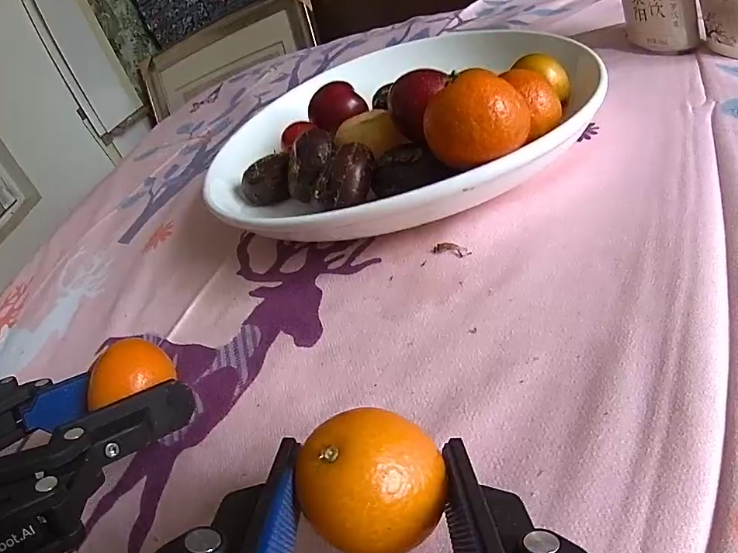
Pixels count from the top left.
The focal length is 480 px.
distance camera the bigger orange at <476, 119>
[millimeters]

Looks like 167mm.

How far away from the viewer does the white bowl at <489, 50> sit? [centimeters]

It's about 31.1cm away.

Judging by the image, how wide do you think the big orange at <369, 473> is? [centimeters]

Best guess: 3.6cm.

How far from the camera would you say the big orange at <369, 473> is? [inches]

The big orange at <369, 473> sits about 3.9in away.

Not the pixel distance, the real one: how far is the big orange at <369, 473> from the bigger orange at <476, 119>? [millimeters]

137mm or so.

